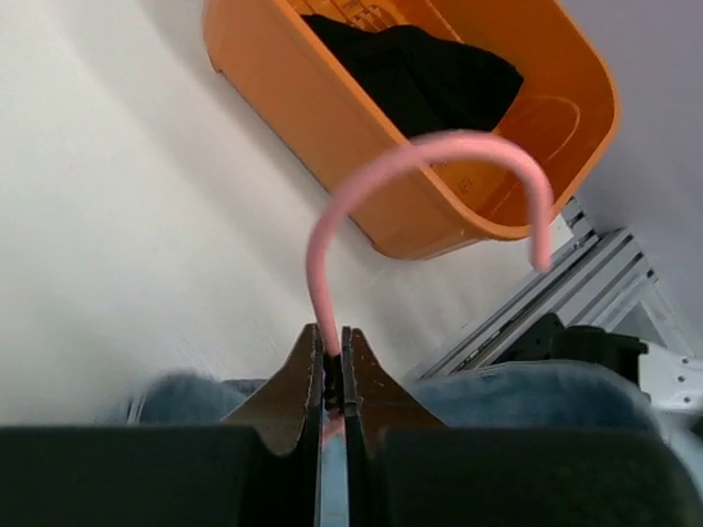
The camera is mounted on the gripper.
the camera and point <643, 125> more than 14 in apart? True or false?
true
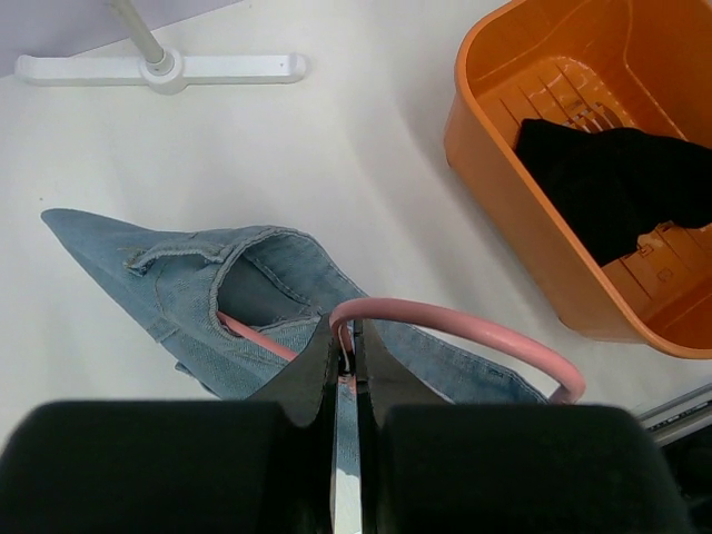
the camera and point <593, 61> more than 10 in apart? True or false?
true
